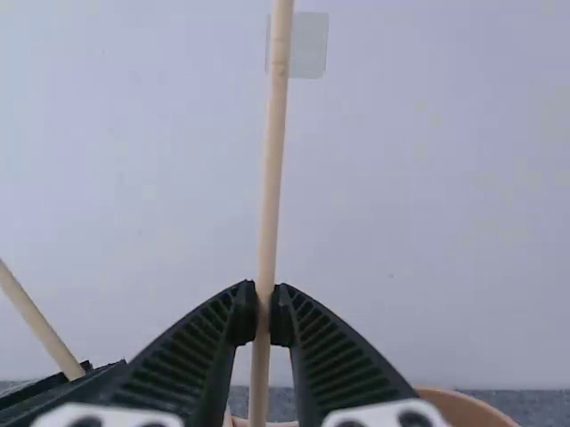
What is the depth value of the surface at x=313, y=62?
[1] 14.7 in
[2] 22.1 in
1
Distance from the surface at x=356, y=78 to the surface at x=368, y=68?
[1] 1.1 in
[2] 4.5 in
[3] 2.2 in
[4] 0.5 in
4
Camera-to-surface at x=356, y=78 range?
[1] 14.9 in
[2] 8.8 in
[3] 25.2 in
1
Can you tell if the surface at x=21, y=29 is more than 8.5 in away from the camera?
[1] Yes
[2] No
1
